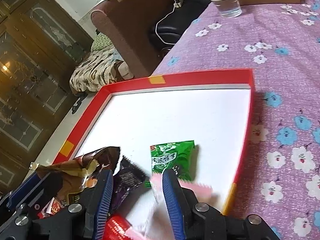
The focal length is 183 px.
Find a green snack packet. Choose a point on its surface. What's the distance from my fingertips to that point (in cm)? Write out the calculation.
Where the fingertips would meet: at (136, 176), depth ≈ 12.9 cm
Green snack packet: at (172, 159), depth ≈ 16.1 cm
Ahead = object depth - fingertip depth = 16.1 - 12.9 = 3.2 cm
Right of the fingertips ≈ 3.2 cm
Down from the fingertips ≈ -0.6 cm
Distance = √(ahead² + right² + down²) = √(3.2² + 3.2² + (-0.6)²) = 4.6 cm
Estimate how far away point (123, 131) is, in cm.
26.2
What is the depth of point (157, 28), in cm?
114.4
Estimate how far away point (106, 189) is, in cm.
9.5
